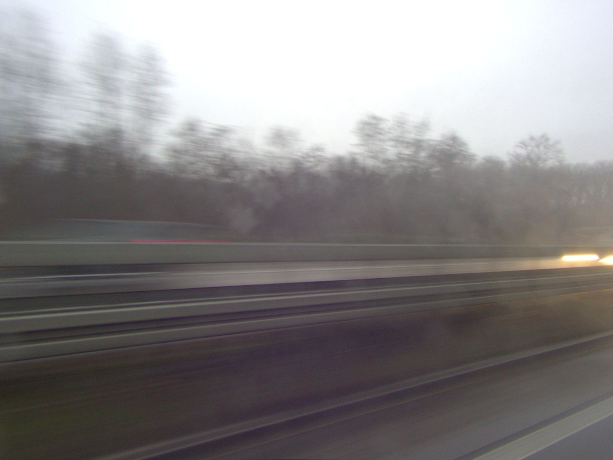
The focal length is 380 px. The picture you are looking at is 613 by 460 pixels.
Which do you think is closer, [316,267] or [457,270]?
[316,267]

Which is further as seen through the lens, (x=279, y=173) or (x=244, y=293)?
(x=279, y=173)

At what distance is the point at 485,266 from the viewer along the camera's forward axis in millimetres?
5949

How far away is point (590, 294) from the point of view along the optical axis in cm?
824

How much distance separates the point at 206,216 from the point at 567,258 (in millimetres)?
27841

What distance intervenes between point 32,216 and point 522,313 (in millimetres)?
6753

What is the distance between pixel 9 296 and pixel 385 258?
3944 mm

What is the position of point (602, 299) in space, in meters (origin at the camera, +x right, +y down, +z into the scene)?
(5.92, 1.33, 7.72)

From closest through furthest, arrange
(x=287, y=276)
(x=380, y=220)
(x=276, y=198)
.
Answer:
(x=287, y=276), (x=380, y=220), (x=276, y=198)

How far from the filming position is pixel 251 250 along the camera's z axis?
3.80 metres

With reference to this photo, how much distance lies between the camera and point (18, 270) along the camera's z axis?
2820 mm

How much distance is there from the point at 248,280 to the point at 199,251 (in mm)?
813

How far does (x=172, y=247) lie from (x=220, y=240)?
1.50 feet

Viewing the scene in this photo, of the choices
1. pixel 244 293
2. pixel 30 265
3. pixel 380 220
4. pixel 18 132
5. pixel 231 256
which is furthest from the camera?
pixel 18 132

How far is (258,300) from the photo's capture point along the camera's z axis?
11.9ft

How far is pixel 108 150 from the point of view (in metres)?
30.0

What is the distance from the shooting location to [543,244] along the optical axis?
22.4 feet

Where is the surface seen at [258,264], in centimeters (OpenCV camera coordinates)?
(-49, 34, 382)

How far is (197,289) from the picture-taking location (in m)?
3.99

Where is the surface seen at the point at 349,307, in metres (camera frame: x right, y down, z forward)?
(0.48, 0.83, 4.24)

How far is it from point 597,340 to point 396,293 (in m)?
3.34

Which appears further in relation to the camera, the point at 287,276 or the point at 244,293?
the point at 287,276

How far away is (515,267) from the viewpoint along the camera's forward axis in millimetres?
6279
